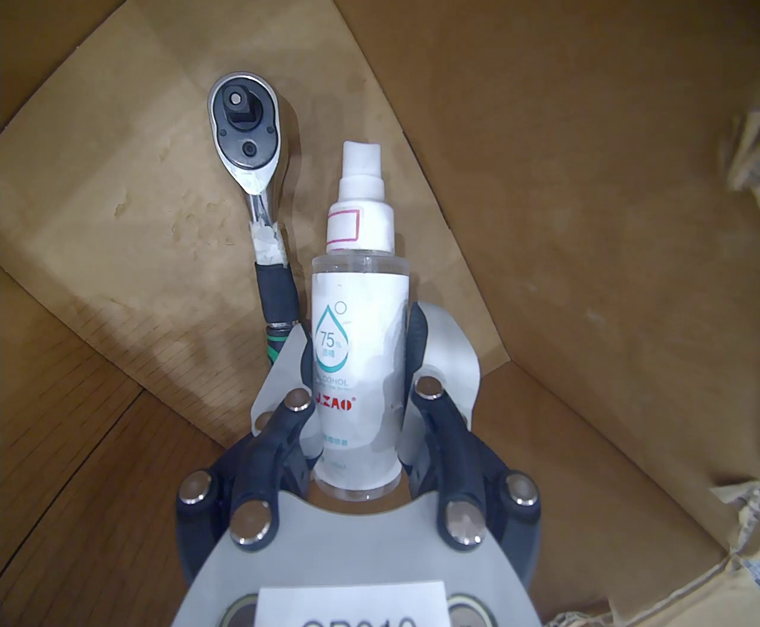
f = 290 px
In camera coordinates, the spray bottle near <359, 286> has a depth of 4 inches.
A ruler laid along the spray bottle near <359, 286> would read about 6 inches.
The depth of the ratchet wrench near <246, 134> is 5 inches.
